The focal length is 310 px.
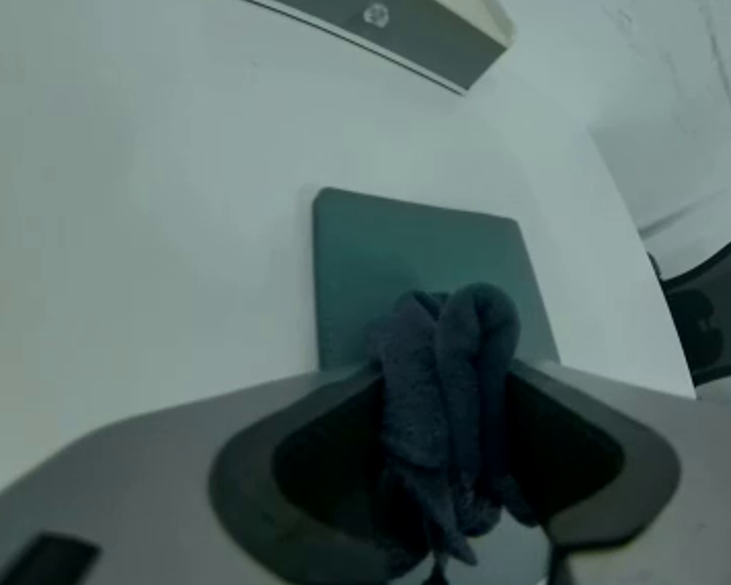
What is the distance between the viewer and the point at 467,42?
0.177 meters

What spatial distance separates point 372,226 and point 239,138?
72mm

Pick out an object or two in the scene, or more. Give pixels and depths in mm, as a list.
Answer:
- notebook (397,257): 139 mm
- bunched dark blue cloth (444,399): 104 mm
- flat grey box (364,9): 156 mm

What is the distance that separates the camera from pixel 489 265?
0.164 metres

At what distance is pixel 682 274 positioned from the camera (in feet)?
2.382

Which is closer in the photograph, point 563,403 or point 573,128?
point 563,403

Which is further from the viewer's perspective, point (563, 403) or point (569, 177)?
point (569, 177)

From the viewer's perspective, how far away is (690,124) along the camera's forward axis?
349mm

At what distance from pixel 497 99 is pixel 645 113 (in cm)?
39.1

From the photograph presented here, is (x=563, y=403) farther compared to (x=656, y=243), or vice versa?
(x=656, y=243)

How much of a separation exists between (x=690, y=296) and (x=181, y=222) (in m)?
1.294

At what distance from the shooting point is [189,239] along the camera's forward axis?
0.355 feet

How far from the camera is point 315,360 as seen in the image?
120 millimetres

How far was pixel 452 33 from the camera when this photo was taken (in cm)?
17.1

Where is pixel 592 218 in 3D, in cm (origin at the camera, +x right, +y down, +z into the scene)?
(25.6, -7.5, 28.4)

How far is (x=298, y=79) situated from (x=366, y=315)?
0.449ft

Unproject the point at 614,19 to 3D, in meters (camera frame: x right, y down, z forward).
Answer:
(0.300, -0.332, 0.204)

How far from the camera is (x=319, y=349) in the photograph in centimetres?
12.1
